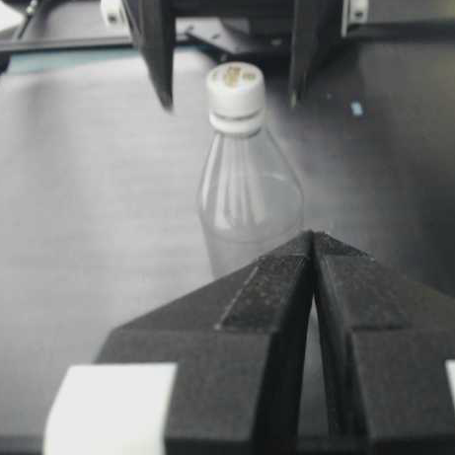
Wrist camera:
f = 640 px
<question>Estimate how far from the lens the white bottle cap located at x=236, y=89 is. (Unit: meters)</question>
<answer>approx. 0.332m</answer>
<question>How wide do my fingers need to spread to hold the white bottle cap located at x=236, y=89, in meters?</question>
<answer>approx. 0.030m</answer>
